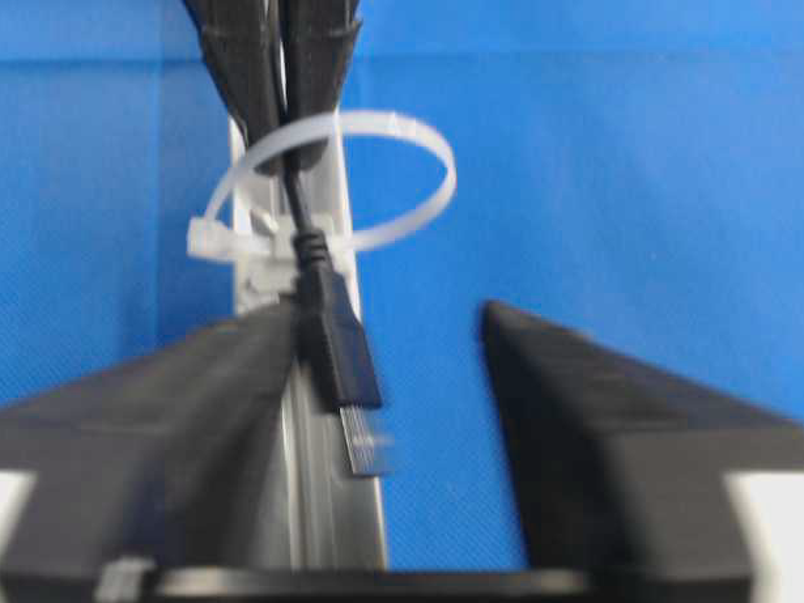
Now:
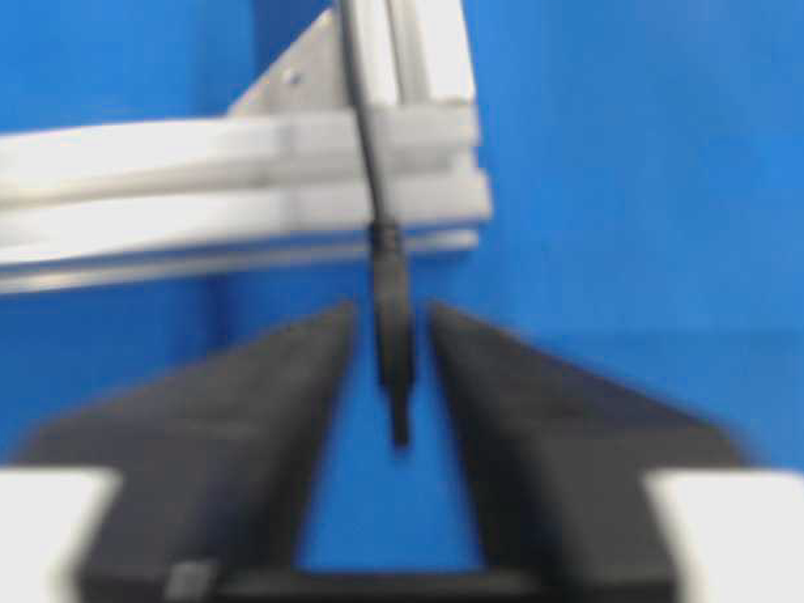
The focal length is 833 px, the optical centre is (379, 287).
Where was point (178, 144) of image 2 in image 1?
out of view
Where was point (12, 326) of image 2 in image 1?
out of view
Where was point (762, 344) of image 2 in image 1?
out of view
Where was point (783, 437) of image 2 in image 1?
out of view
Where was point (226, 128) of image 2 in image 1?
out of view
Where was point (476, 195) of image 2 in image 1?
out of view
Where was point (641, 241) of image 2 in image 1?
out of view
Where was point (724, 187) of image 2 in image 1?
out of view
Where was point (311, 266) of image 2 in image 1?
out of view
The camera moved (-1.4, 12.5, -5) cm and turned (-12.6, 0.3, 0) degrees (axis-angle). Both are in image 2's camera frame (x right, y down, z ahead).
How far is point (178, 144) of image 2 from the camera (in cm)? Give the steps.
Match in image 1: out of view, so can't triangulate
Estimated depth ≈ 18.9 cm
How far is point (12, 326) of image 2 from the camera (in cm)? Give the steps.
Match in image 1: out of view, so can't triangulate
Estimated depth ≈ 20.1 cm
